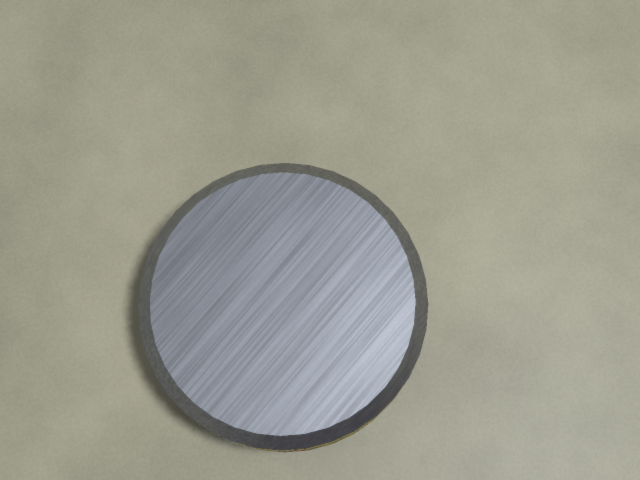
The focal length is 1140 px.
The distance separating the can at column 283, row 307 and the spot at pixel column 198, row 211 is roughly 1.5 inches.
The distance between the camera and the can at column 283, row 307 comes out to 12.9 inches.
Seen from the camera, the spot at pixel column 335, row 344 lies at a depth of 12.8 inches.
Out of the spot at pixel column 365, row 355 and the spot at pixel column 426, row 2, closest to the camera is the spot at pixel column 365, row 355.
